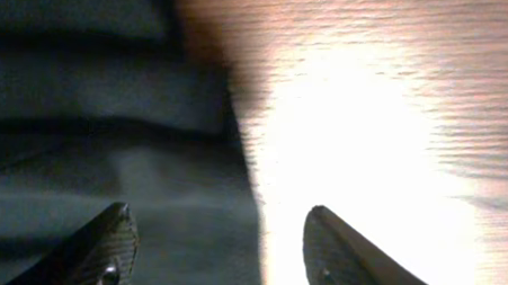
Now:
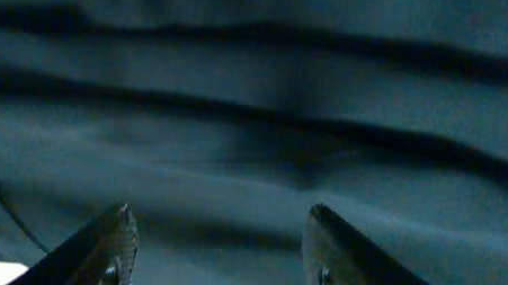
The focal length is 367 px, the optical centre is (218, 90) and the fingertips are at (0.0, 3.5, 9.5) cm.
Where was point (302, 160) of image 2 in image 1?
[32, 161]
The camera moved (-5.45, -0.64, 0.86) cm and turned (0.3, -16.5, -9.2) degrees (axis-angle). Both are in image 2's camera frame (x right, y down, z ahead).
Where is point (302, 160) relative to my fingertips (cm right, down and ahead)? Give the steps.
In image 1: (32, 161)
Lens distortion: small
With the camera's turn undone = (32, 161) rotated by (-0.3, 16.5, 9.2) degrees = (142, 136)
Shift in x = 142 - 302 = -160 px
Pixels from centre = 142 - 218 = -76 px
Depth = (focal length * move right - pixels from centre * move ahead) / shift = (367 * (-5.45) - (-76) * 0.86) / (-160) = (-2000.15 - (-65.36)) / (-160) = -1934.79 / (-160) = 12.1 cm
Right of the camera = (x - centre x) * depth / focal length = (302 - 218) * 12.1 / 367 = 2.8 cm
Down from the camera = (y - centre y) * depth / focal length = (160 - 90) * 12.1 / 367 = 2.3 cm
Offset = (right, down, depth) - fingertips = (2.8, 2.3, 12.1) - (0.0, 3.5, 9.5) = (2.8, -1.2, 2.6) cm
Is that point where the fingertips would close? no
